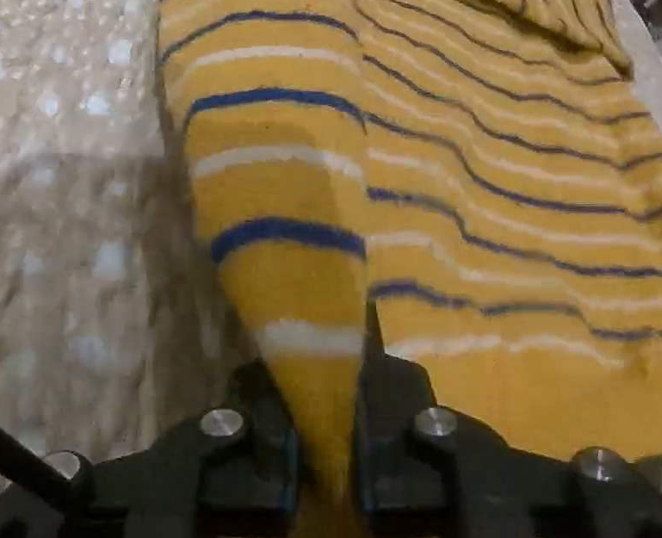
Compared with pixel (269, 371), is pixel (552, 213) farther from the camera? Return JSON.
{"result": true}
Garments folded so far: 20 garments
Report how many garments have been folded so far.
20 garments
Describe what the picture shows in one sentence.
A black robotic gripper is holding part of a yellow knit garment with blue and white stripes, which lies on a beige, light-spotted fabric surface.
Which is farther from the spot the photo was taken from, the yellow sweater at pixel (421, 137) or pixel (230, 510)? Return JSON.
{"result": "yellow sweater at pixel (421, 137)"}
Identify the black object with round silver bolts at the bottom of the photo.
A robotic gripper
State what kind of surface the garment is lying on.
A beige fabric with light spots
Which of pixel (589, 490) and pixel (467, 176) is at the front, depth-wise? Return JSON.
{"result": "pixel (589, 490)"}
